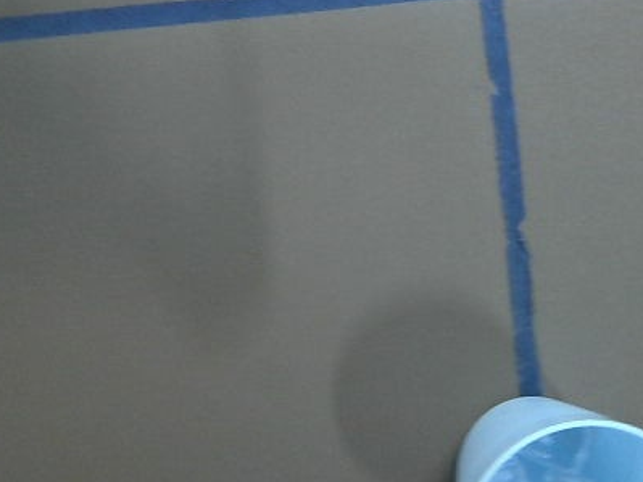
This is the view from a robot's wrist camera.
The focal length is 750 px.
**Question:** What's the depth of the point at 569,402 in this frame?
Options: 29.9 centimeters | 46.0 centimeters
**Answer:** 29.9 centimeters

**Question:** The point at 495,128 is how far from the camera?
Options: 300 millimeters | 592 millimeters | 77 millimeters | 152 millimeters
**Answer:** 300 millimeters

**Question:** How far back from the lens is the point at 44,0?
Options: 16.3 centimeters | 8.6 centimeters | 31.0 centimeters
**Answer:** 31.0 centimeters

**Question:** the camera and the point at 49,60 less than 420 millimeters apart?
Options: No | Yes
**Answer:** Yes

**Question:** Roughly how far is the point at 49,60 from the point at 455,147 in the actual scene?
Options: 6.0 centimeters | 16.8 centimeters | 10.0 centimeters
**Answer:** 16.8 centimeters

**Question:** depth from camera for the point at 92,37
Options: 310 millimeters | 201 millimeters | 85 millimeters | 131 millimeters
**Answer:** 310 millimeters

